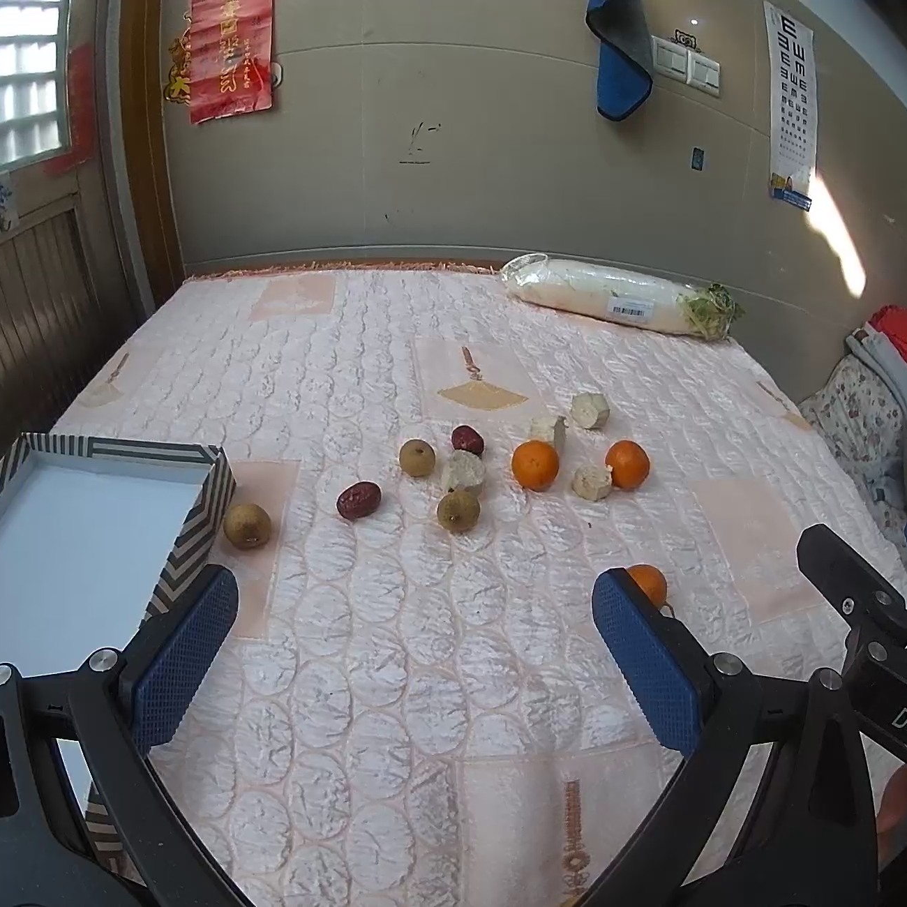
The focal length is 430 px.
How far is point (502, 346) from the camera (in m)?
0.429
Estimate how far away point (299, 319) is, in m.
0.464
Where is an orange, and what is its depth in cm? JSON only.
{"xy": [534, 461], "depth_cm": 27.1}
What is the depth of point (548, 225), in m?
0.694
